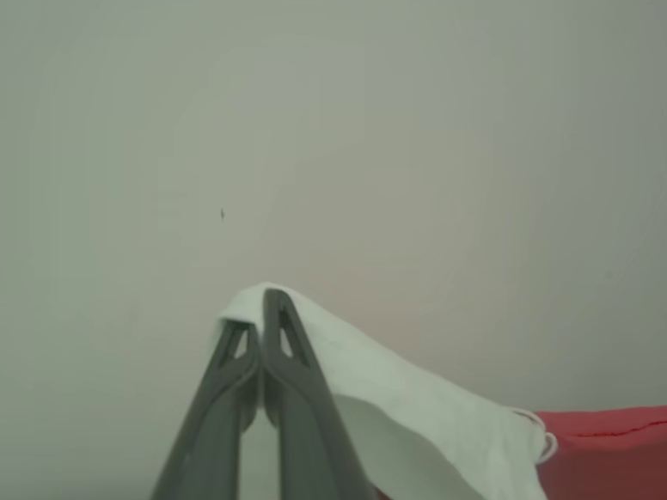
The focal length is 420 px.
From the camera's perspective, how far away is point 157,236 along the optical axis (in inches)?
15.39

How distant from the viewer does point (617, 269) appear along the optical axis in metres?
0.666

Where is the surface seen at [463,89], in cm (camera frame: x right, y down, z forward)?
(14.1, -17.7, 51.4)

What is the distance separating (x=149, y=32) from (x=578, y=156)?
0.532 metres

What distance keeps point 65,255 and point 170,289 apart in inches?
4.11

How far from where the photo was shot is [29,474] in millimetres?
366

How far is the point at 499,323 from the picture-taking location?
59.2 cm

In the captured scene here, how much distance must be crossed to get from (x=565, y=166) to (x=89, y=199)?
0.565 m

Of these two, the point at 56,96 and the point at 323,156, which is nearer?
the point at 56,96

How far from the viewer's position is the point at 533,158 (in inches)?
22.41

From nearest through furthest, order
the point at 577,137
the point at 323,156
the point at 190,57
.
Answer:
1. the point at 190,57
2. the point at 323,156
3. the point at 577,137

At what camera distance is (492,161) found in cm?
54.4

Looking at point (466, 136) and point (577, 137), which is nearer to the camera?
point (466, 136)

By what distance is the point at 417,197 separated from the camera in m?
0.507

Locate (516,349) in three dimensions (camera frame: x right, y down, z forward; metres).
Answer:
(0.248, 0.138, 0.613)

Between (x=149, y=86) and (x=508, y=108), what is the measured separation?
40.4cm

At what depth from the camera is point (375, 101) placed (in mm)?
469

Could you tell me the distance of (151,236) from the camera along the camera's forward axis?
1.275 feet

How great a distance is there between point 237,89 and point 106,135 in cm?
13.1

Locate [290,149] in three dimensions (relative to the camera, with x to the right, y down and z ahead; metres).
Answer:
(-0.045, -0.101, 0.435)

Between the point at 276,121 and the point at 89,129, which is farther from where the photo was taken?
the point at 276,121

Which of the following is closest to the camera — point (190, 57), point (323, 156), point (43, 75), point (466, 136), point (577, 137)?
point (43, 75)

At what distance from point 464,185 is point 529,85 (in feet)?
0.457
